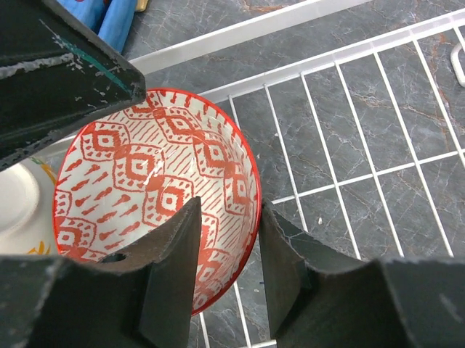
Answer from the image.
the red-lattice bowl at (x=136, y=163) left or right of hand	left
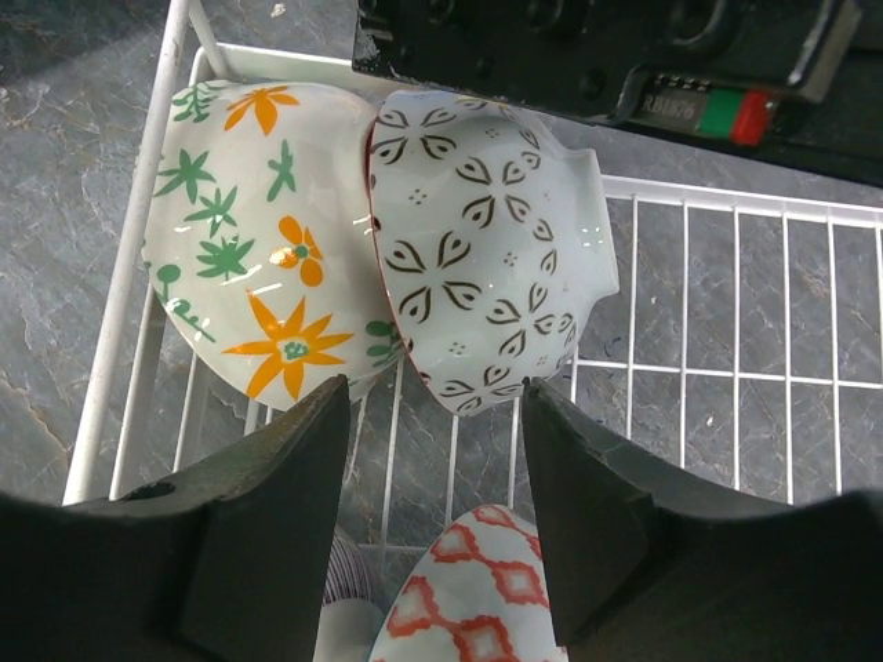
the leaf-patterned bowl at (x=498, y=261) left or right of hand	right
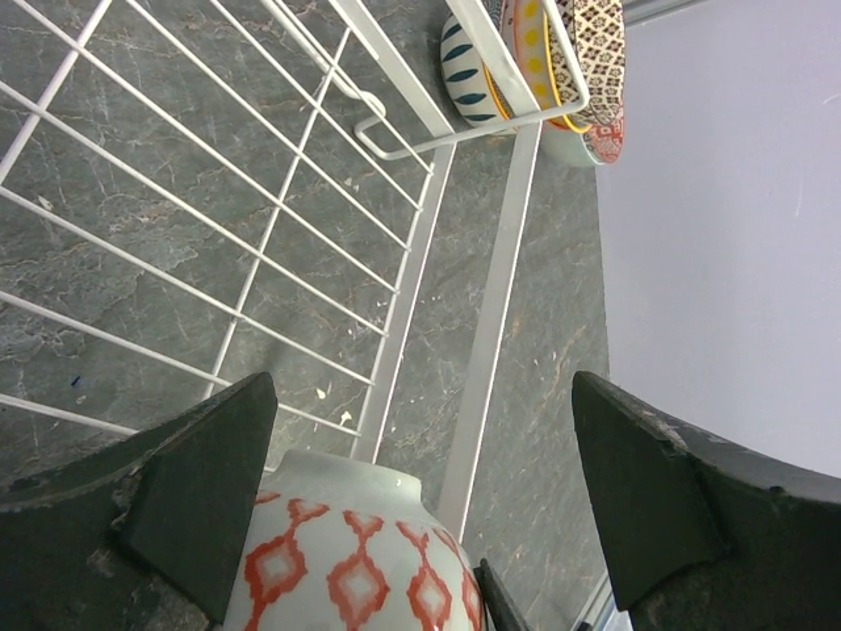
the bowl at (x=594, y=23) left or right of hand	right
